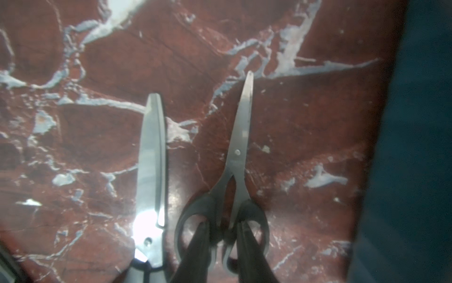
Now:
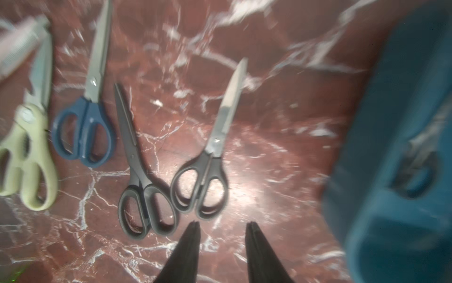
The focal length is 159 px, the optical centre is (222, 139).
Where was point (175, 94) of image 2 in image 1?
[55, 181]
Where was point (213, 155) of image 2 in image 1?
[151, 266]
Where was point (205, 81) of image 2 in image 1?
[99, 146]
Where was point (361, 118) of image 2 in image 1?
[398, 156]
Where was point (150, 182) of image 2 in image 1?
out of view
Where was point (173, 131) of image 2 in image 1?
[75, 238]
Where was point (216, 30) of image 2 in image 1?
[88, 50]
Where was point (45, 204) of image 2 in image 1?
out of view
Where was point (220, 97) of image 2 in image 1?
[135, 168]
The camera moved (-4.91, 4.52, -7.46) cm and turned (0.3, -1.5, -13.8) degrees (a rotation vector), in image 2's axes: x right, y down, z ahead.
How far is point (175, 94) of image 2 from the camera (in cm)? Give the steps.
Match in image 1: (55, 181)
Lens distortion: small
With the camera's turn undone = (55, 181) rotated by (-0.3, 1.5, 13.8) degrees = (58, 141)
Parallax in x = 58 − 175 = -117 px
Pixels from centre = 58 − 222 = -164 px
Depth = (focal length × move right − pixels from centre × move ahead) / parallax = (159 × (-4.91) − (-164) × (-7.46)) / (-117) = (-780.69 − 1223.44) / (-117) = -2004.13 / (-117) = 17.1 cm
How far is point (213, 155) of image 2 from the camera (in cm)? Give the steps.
Match in image 1: (151, 266)
Lens distortion: small, but non-square pixels can throw off triangulation
Depth ≈ 17.8 cm
